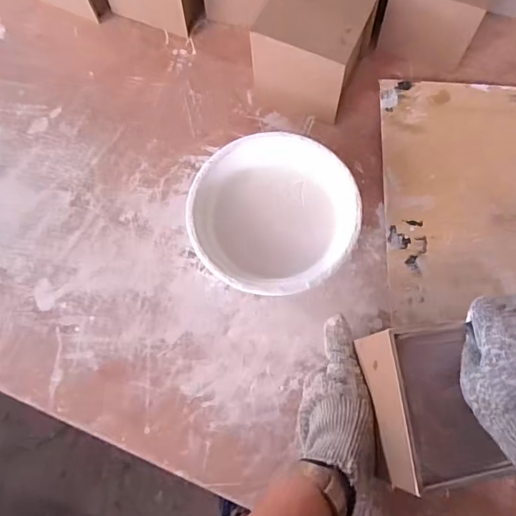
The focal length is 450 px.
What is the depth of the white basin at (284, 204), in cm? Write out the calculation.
Endpoints: (185, 214), (362, 214)
Real size ≈ 18.9 cm
Size in pixels = 362 − 185 = 177 px
Depth = focal length × real size ÷ size in pixels = 450 × 18.9 ÷ 177 = 48.1 cm
